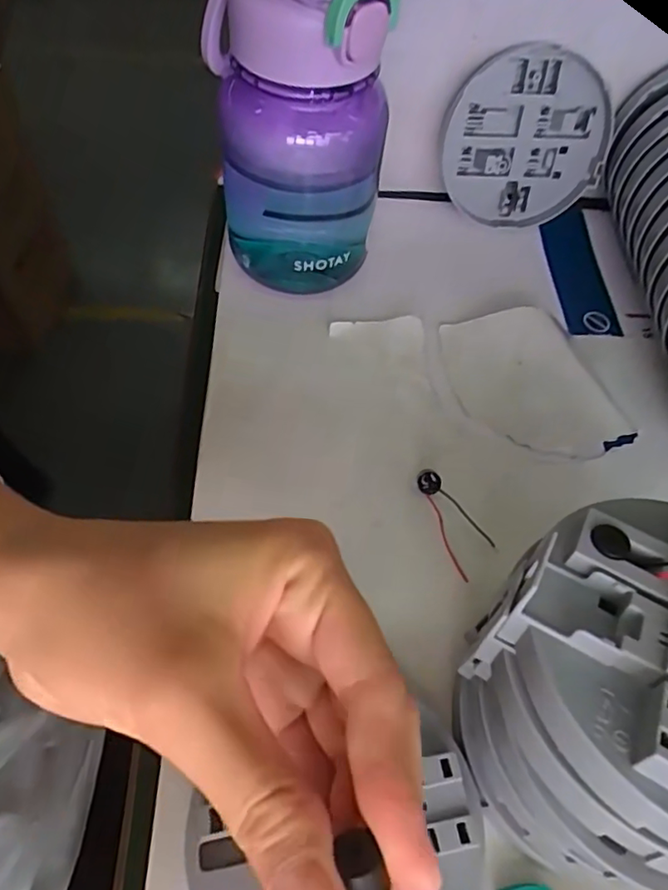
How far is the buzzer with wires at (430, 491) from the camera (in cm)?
28.6
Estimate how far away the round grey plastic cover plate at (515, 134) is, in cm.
37.7
